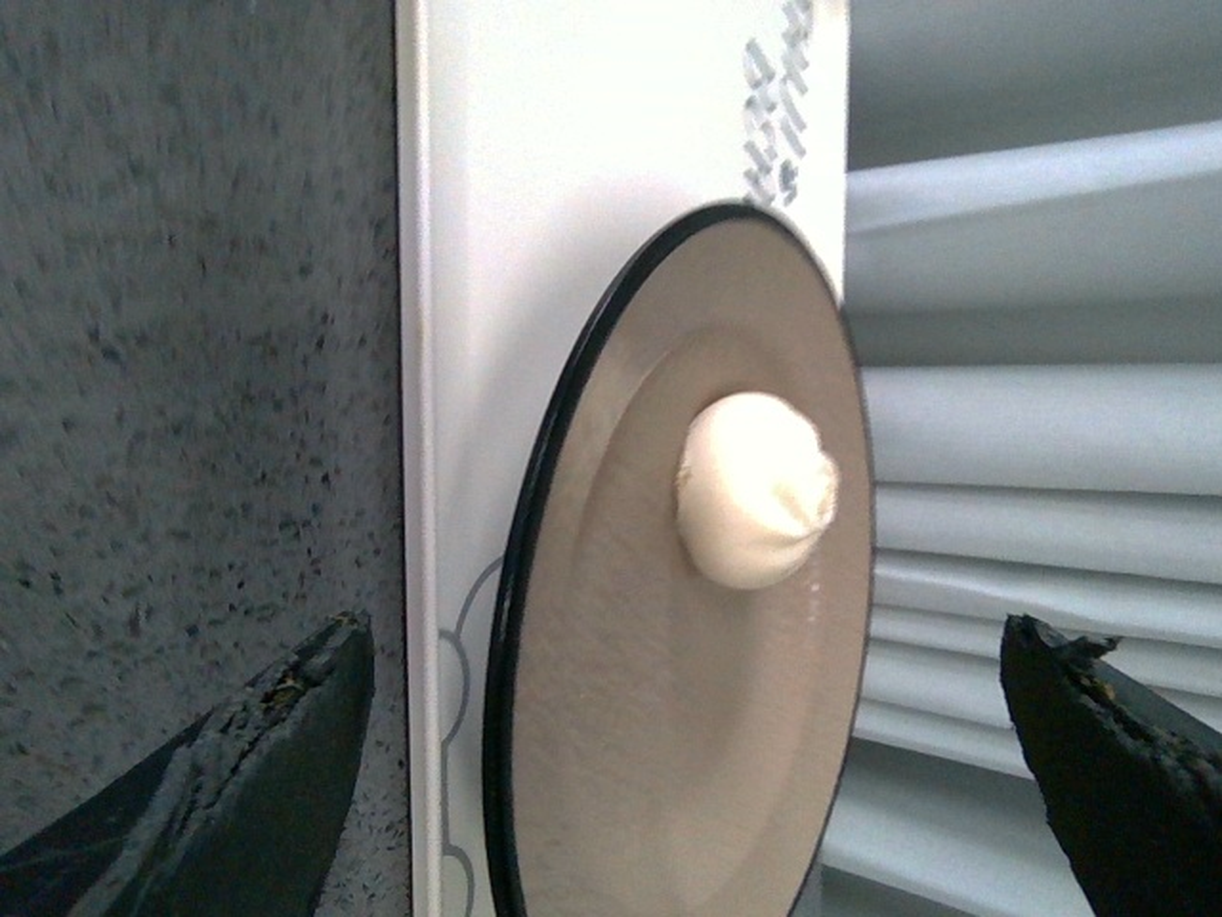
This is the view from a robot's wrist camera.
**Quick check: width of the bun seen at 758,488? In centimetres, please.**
4.7 centimetres, roughly.

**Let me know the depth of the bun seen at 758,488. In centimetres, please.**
21.1 centimetres, roughly.

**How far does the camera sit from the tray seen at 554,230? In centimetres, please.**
That's 21.4 centimetres.

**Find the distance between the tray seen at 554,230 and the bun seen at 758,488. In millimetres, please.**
92 millimetres or so.

